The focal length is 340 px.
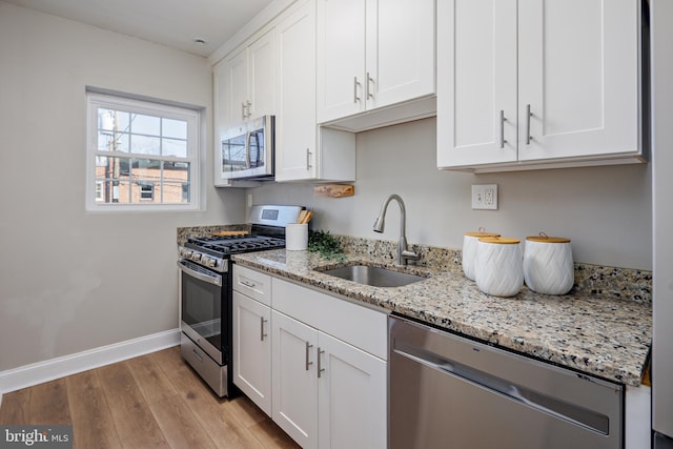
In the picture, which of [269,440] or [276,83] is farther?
[276,83]

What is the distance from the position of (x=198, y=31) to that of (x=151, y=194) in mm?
1339

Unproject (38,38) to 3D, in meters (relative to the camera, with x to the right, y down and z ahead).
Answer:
(-1.99, -1.24, 2.30)

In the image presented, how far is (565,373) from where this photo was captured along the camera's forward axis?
30.9 inches

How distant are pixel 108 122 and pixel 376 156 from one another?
7.09 feet

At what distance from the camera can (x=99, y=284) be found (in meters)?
2.60

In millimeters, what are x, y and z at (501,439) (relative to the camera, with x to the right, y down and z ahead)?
(431, 562, 902)

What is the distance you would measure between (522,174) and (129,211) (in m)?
2.72

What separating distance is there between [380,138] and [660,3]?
1.43 meters

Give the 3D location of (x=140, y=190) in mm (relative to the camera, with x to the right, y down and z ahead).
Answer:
(-1623, -279, 2850)

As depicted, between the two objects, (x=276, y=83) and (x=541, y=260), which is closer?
(x=541, y=260)

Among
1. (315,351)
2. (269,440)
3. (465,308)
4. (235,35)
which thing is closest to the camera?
(465,308)

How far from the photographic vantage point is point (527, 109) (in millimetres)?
1104

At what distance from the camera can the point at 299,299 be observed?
5.20ft

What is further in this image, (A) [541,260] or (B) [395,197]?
(B) [395,197]

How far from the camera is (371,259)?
1985 mm

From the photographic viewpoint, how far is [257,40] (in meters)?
2.40

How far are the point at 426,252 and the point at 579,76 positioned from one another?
0.99 metres

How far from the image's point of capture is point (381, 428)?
1223 millimetres

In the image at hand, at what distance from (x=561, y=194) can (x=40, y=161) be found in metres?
3.06

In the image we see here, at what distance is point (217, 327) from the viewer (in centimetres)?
216

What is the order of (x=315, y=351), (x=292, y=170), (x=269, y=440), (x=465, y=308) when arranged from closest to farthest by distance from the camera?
(x=465, y=308)
(x=315, y=351)
(x=269, y=440)
(x=292, y=170)

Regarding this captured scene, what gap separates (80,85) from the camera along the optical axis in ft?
8.07
